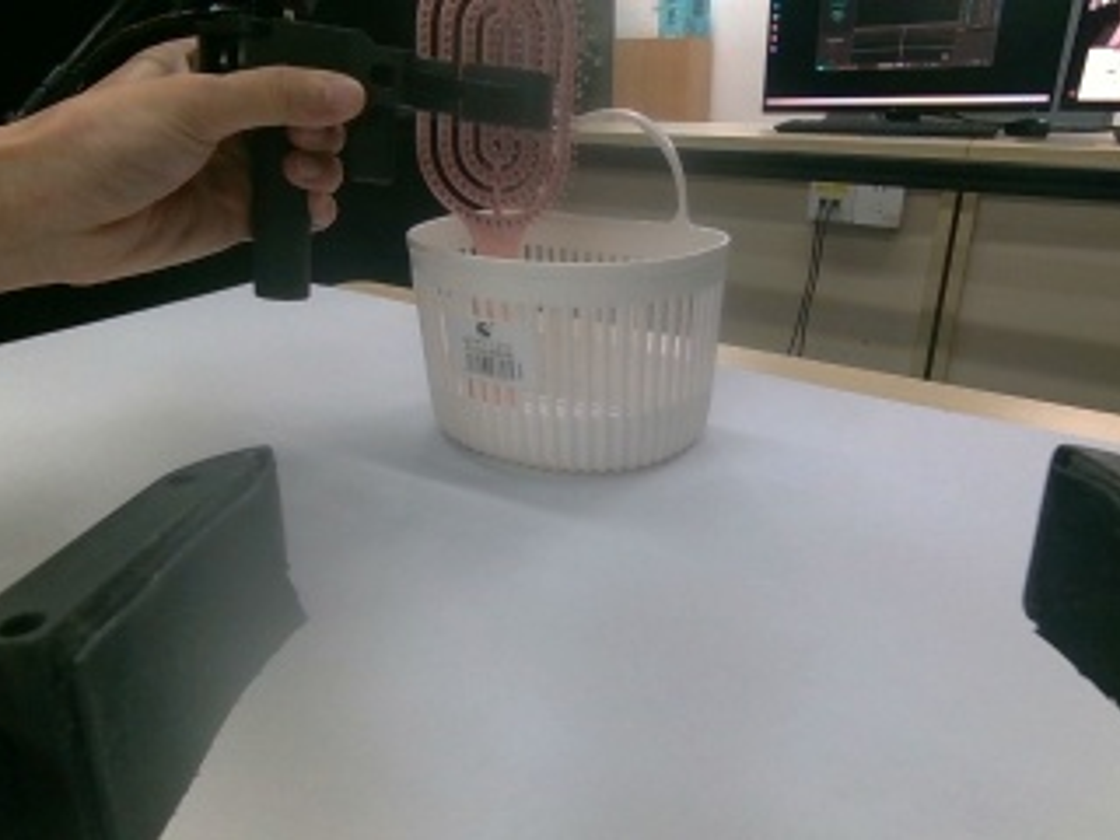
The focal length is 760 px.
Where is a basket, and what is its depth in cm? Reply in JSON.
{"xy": [568, 330], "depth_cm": 32.0}
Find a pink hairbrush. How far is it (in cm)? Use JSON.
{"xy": [491, 166], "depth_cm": 35.1}
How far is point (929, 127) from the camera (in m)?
1.555
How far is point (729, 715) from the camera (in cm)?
22.1
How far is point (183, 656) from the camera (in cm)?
6.7
